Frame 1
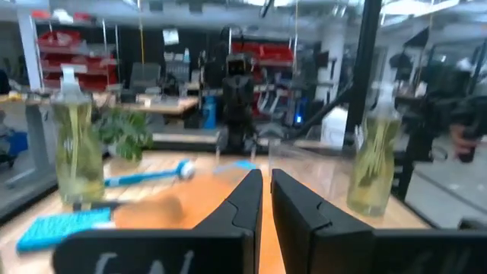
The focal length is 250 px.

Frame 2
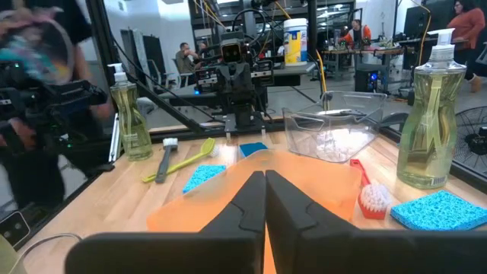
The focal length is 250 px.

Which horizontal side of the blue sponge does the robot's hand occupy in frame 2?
left
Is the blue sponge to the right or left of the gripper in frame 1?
left
